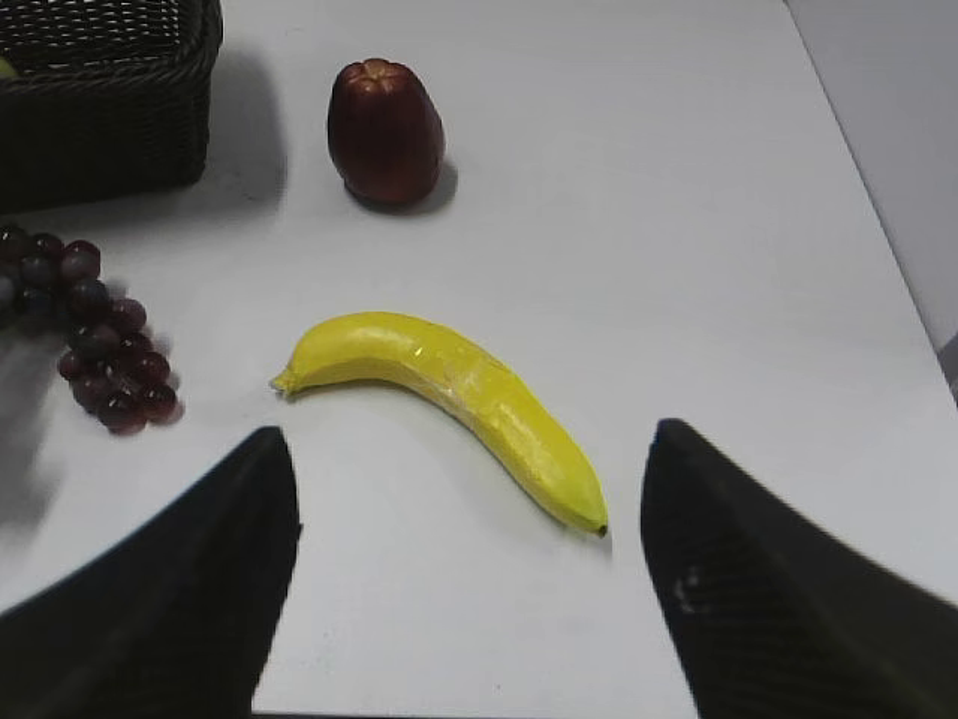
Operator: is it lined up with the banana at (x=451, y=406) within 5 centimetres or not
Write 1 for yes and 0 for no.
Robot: 0
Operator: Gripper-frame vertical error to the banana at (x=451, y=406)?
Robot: down: 3.7 inches
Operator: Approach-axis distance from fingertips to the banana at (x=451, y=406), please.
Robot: about 7.3 inches
